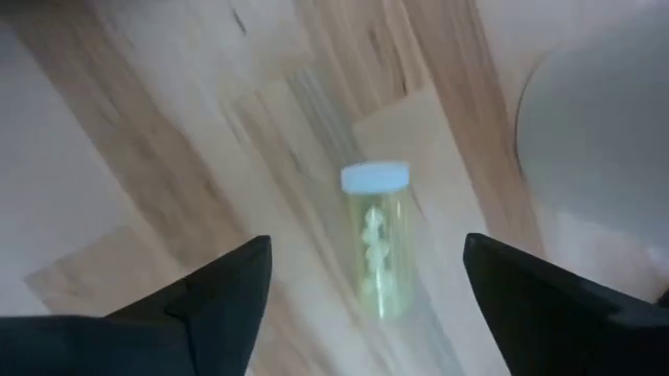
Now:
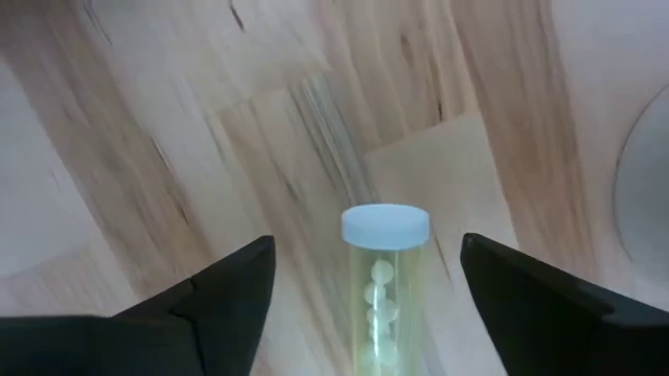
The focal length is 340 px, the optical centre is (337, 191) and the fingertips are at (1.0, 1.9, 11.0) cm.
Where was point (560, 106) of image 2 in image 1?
[489, 74]
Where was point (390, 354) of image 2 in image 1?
[387, 282]
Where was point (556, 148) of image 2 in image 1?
[490, 107]
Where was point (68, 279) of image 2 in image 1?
[115, 255]
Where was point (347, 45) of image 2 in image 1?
[329, 39]
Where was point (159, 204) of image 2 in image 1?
[188, 183]
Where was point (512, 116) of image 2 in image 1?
[457, 86]
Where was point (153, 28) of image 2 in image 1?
[170, 34]
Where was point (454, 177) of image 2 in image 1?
[420, 137]
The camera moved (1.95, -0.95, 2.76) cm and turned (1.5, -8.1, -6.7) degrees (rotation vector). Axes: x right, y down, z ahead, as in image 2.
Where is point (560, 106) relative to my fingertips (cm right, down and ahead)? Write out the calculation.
In image 1: (489, 74)
Lens distortion: small
With the camera's turn undone = (489, 74) rotated by (-1.5, 8.1, 6.7) degrees = (563, 98)
Shift in y = 98 - 106 = -8 px, too small to triangulate
Estimated depth ~ 12.2 cm
Right of the camera = (x - centre x) * depth / focal length = (560 - 337) * 12.2 / 340 = 8.0 cm
Down from the camera = (y - centre y) * depth / focal length = (106 - 191) * 12.2 / 340 = -3.0 cm
From the fingertips = (right, down, depth) - fingertips = (8.0, -3.0, 12.2) - (1.0, 1.9, 11.0) = (7.0, -4.9, 1.2) cm
Would the fingertips close on that exact spot? no
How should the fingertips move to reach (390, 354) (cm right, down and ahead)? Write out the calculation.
In image 1: (387, 282)
Lens distortion: small
With the camera's turn undone = (387, 282) rotated by (-1.5, 8.1, 6.7) degrees = (426, 303)
Shift in y = 303 - 354 = -51 px
Pixels from centre = 303 - 191 = 112 px
Depth = (focal length * move down - pixels from centre * move ahead) / shift = (340 * (-0.95) - 112 * 2.76) / (-51) = (-323 - 309.12) / (-51) = -632.12 / (-51) = 12.4 cm
Right of the camera = (x - centre x) * depth / focal length = (390 - 337) * 12.4 / 340 = 1.9 cm
Down from the camera = (y - centre y) * depth / focal length = (354 - 191) * 12.4 / 340 = 5.9 cm
From the fingertips = (right, down, depth) - fingertips = (1.9, 5.9, 12.4) - (1.0, 1.9, 11.0) = (0.9, 4.0, 1.4) cm
Would the fingertips close on that exact spot? no
